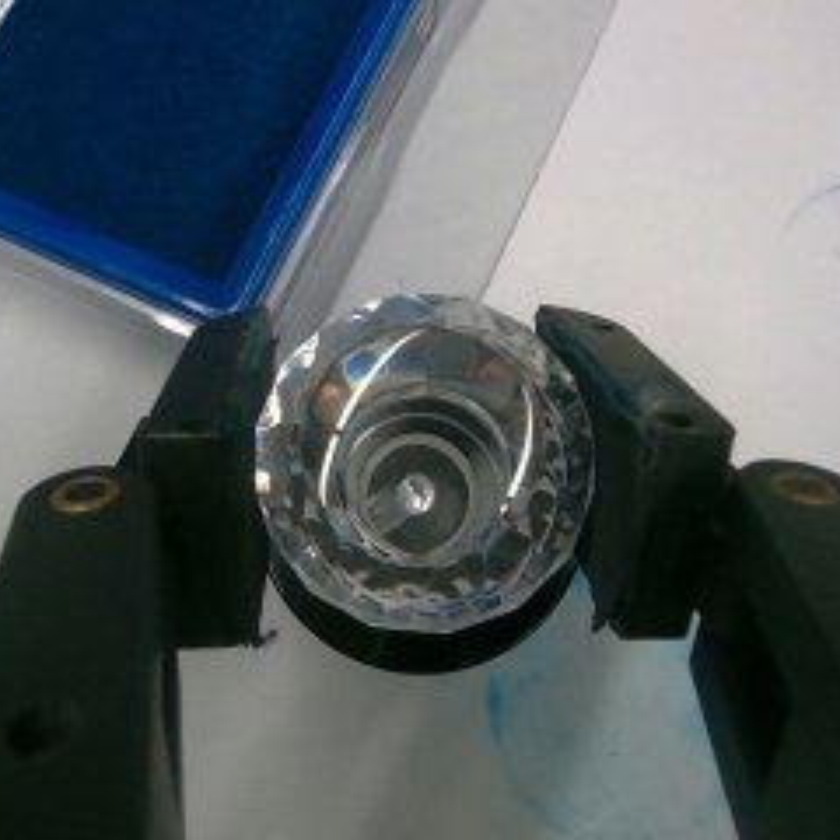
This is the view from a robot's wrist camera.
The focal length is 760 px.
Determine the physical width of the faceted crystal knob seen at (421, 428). 39mm.
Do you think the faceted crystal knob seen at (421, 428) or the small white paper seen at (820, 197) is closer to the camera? The faceted crystal knob.
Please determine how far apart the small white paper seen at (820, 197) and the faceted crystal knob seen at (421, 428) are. 111mm.
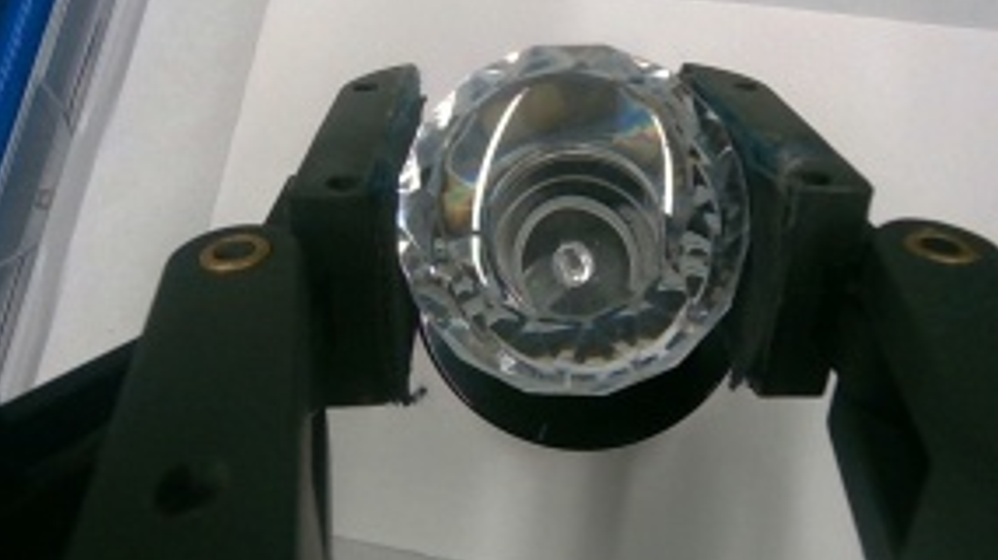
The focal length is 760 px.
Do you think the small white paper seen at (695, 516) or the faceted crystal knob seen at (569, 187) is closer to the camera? The faceted crystal knob.
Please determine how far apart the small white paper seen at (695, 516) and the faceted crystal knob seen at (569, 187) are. 66mm.
